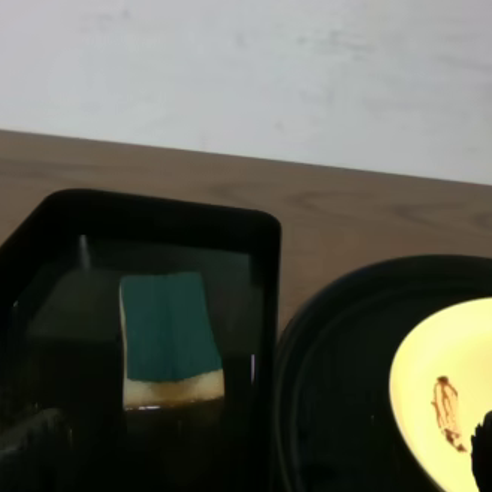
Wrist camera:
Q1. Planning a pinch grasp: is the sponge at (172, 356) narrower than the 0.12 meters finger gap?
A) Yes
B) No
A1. A

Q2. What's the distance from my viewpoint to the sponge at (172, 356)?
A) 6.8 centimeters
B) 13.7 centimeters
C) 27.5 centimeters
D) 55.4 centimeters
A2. C

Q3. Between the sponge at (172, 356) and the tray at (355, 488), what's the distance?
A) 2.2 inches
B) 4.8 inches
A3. B

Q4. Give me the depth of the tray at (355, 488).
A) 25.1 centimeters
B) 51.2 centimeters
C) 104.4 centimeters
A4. A

